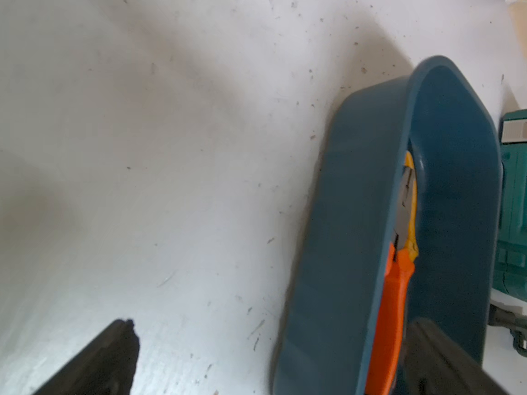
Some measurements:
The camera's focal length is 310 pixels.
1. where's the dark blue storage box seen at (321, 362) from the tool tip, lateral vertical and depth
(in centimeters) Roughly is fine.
2 cm right, then 6 cm down, then 3 cm forward.
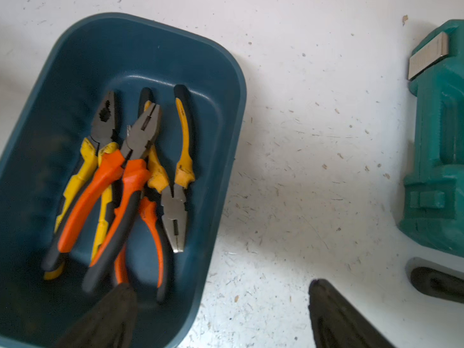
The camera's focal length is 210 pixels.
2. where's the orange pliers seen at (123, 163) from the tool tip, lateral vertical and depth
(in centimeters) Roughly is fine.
10 cm left, then 1 cm up, then 13 cm forward.
